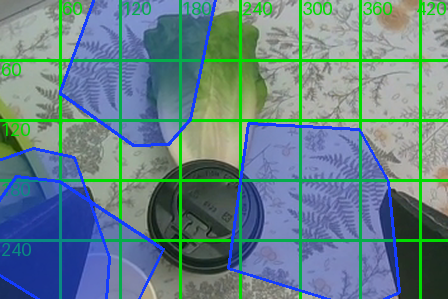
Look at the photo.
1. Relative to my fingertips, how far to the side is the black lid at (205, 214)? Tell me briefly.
2.7 cm left, approximately.
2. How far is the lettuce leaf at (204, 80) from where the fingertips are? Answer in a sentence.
Distance is 31.0 cm.
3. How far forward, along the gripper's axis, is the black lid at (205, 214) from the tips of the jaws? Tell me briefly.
About 11.6 cm along the axis.
